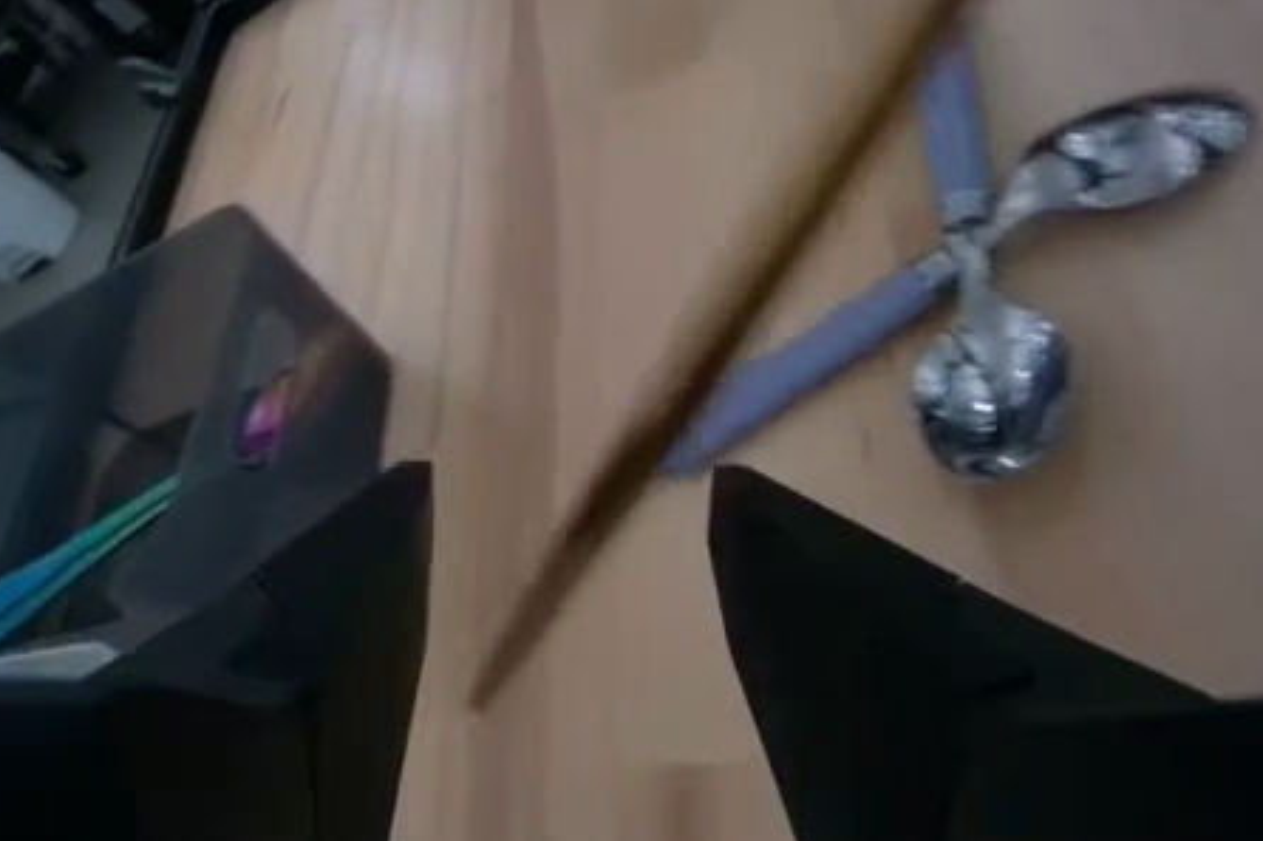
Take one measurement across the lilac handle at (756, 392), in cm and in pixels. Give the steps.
Physical size ~ 8.5 cm
Endpoints: (663, 459), (926, 273)
Apparent size = sqrt((926 - 663)**2 + (459 - 273)**2) = 322 px
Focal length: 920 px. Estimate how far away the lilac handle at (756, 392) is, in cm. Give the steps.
Depth = focal length * physical size / apparent size = 920 * 8.5 / 322 = 24.3 cm
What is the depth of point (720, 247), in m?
0.288
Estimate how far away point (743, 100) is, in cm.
31.4
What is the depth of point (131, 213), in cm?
54.1
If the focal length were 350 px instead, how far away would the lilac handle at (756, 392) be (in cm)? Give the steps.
Depth = focal length * physical size / apparent size = 350 * 8.5 / 322 = 9.2 cm
